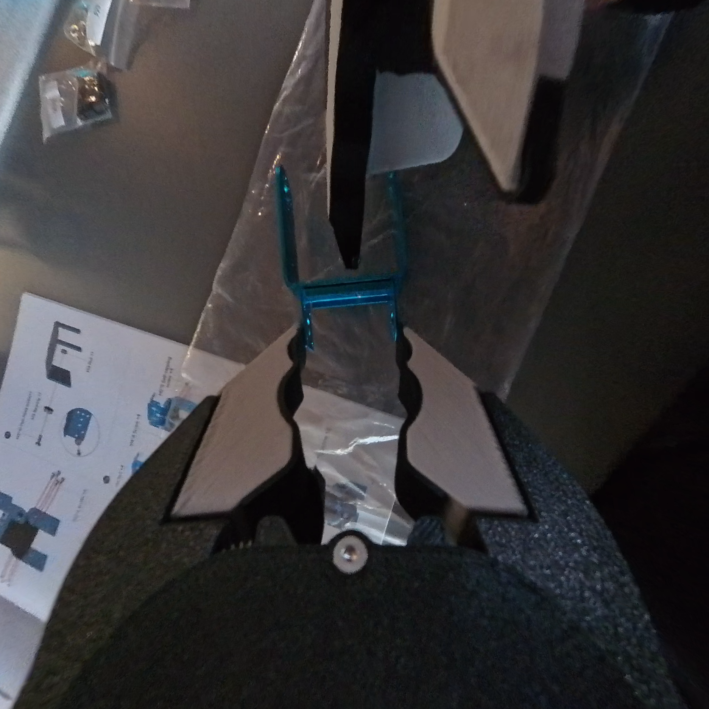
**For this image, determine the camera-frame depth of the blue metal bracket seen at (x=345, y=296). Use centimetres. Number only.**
14.0

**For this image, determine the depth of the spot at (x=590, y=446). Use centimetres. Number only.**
14.3

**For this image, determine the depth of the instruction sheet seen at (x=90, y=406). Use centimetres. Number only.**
20.5

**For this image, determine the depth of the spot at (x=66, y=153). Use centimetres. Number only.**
21.1

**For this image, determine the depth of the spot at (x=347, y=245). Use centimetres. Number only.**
13.8

